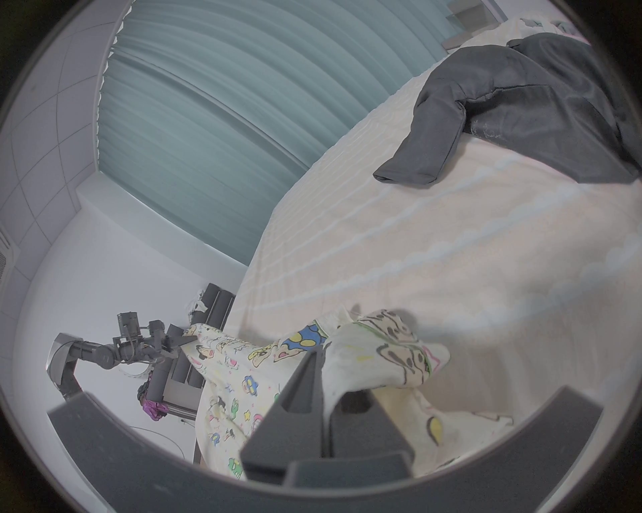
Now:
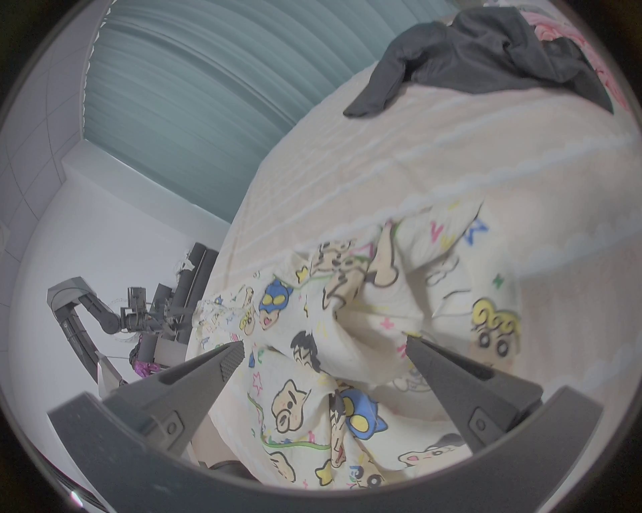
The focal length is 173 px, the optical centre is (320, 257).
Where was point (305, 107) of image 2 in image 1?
[318, 151]
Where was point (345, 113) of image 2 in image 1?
[377, 175]
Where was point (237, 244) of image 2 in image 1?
[247, 322]
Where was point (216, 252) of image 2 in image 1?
[230, 295]
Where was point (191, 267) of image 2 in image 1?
[203, 308]
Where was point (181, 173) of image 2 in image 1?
[195, 214]
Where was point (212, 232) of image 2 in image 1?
[226, 273]
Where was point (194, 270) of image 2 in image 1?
[207, 311]
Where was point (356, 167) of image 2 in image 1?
[415, 300]
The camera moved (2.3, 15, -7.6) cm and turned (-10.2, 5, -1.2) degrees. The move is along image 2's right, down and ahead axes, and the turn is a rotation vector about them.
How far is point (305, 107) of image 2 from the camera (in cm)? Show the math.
Match in image 1: (318, 151)
Lens distortion: too large to triangulate
Estimated depth ~ 105.6 cm
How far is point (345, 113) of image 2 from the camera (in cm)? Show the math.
Match in image 1: (377, 175)
Lens distortion: too large to triangulate
Estimated depth ~ 33.9 cm
